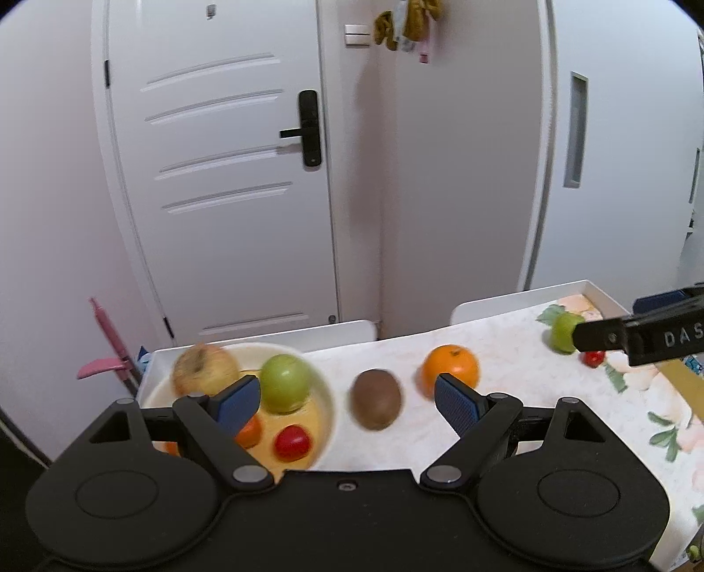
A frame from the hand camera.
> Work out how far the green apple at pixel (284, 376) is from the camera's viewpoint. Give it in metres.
0.301 m
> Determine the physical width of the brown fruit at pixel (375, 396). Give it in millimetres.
51 mm
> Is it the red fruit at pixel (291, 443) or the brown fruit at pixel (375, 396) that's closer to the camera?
The red fruit
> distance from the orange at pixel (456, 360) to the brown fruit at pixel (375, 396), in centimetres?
8.9 cm
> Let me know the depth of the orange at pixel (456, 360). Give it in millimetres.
314 mm
